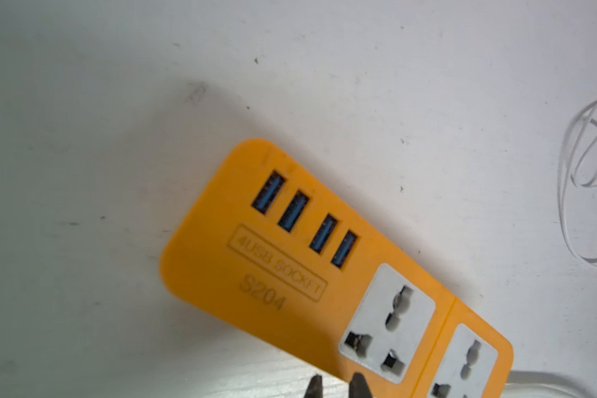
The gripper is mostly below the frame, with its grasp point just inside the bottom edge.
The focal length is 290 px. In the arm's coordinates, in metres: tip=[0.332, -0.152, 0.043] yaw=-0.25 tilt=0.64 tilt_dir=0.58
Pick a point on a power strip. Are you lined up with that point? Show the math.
Power strip: pixel (333, 292)
Spot straight below the gripper: (331, 378)
Gap right in the image ≈ 0.000 m
Gap up in the image ≈ 0.028 m
Image right, in the arm's axes = (cos(yaw), sin(yaw)) = (cos(-0.25), sin(-0.25)) = (0.969, -0.247)
Image up, in the arm's axes = (-sin(yaw), cos(yaw)) = (0.247, 0.969)
Move = gap right · image right + gap up · image up = 0.000 · (0.969, -0.247) + 0.028 · (0.247, 0.969) = (0.007, 0.027) m
Target = tip + move = (0.332, -0.152) + (0.007, 0.027) = (0.339, -0.125) m
Length of the move = √(0.007² + 0.027²) = 0.028 m
Lined up (within 0.02 m)? 0.028 ≥ 0.02, so no
